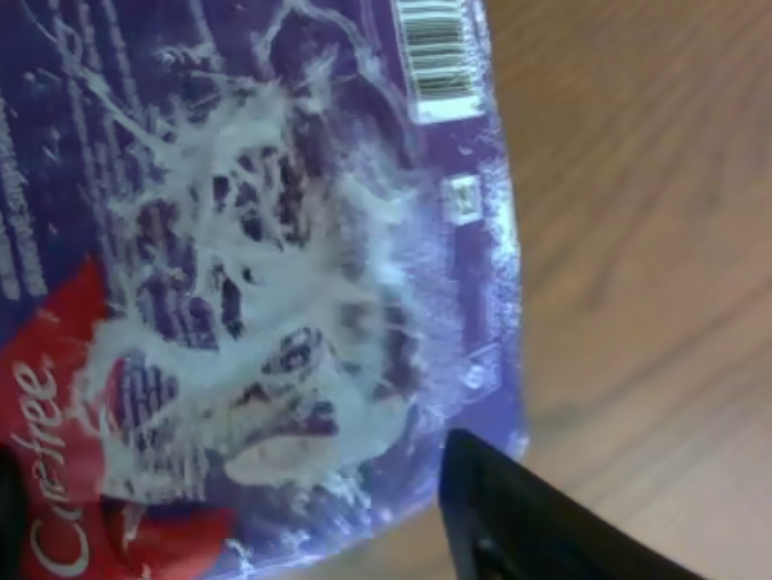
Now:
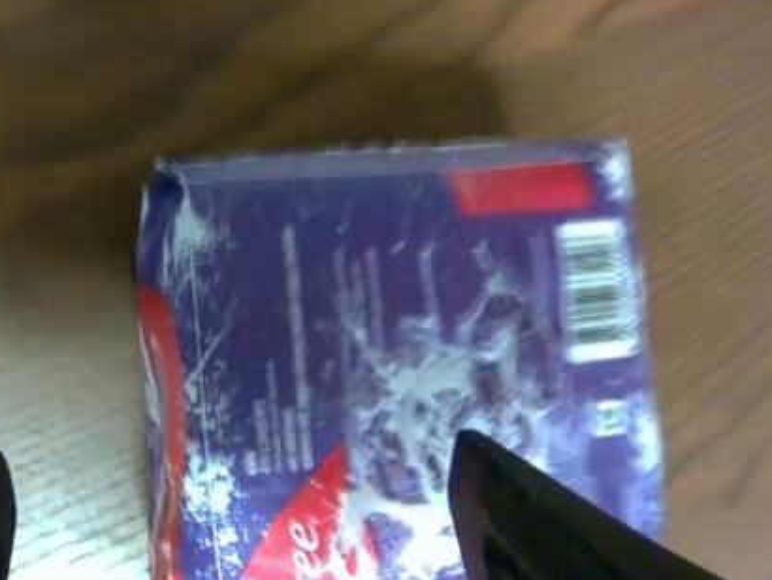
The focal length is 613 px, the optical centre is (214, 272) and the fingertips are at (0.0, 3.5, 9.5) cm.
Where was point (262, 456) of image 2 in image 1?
out of view
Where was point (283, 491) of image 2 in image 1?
out of view
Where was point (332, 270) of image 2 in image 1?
out of view
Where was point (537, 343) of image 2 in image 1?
[368, 92]
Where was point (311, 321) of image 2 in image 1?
[11, 69]
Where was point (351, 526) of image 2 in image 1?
[104, 366]
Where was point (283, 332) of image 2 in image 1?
out of view
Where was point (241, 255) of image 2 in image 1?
out of view
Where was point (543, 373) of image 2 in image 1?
[387, 133]
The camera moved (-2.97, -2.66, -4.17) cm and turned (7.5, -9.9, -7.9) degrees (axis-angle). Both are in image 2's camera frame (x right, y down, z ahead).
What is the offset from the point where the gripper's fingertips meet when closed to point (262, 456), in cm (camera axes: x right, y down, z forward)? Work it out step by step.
Match in image 1: out of view, so can't triangulate
Estimated depth ≈ 12.0 cm
Right of the camera = (x − centre x) × depth / focal length = (262 − 214) × 12.0 / 613 = 0.9 cm
Down from the camera = (y − centre y) × depth / focal length = (456 − 272) × 12.0 / 613 = 3.6 cm
Offset = (right, down, depth) − fingertips = (0.9, 3.6, 12.0) − (0.0, 3.5, 9.5) = (0.9, 0.1, 2.5) cm
Would closing now pinch that exact spot? no
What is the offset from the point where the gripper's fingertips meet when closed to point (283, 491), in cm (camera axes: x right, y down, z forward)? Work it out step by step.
Match in image 1: out of view, so can't triangulate
Estimated depth ≈ 12.1 cm
Right of the camera = (x − centre x) × depth / focal length = (283 − 214) × 12.1 / 613 = 1.4 cm
Down from the camera = (y − centre y) × depth / focal length = (491 − 272) × 12.1 / 613 = 4.3 cm
Offset = (right, down, depth) − fingertips = (1.4, 4.3, 12.1) − (0.0, 3.5, 9.5) = (1.4, 0.8, 2.6) cm
Would closing now pinch that exact spot? no
